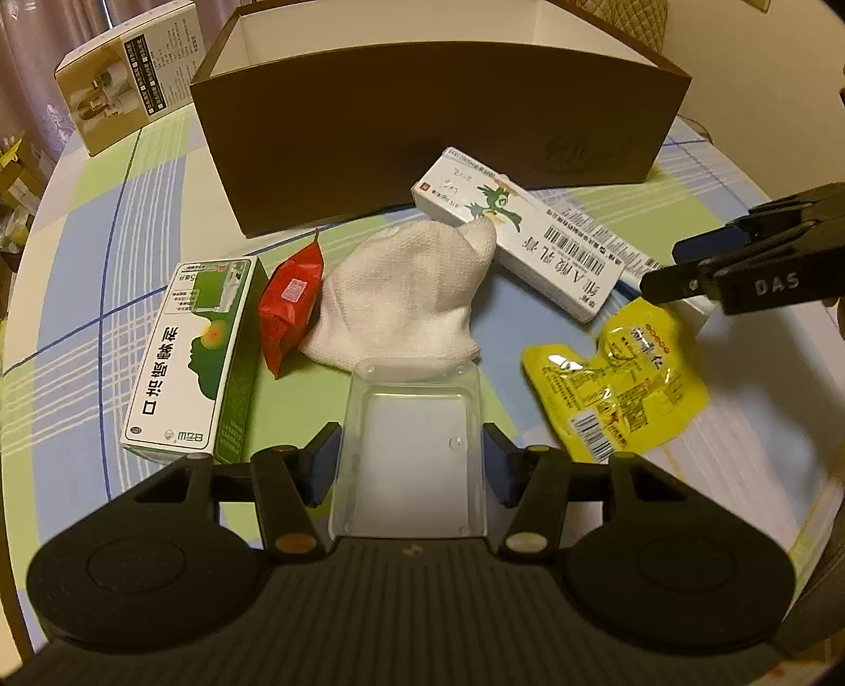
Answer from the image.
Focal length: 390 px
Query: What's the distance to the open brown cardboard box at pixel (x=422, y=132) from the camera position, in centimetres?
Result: Somewhere near 21 cm.
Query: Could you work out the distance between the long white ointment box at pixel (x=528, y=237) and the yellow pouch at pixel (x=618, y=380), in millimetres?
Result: 90 mm or so.
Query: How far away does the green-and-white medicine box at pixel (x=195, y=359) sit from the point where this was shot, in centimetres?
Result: The camera is 17 cm from the green-and-white medicine box at pixel (x=195, y=359).
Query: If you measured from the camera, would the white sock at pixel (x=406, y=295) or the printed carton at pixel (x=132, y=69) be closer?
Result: Going with the white sock.
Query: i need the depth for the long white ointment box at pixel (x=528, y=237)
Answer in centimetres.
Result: It's about 20 cm away.
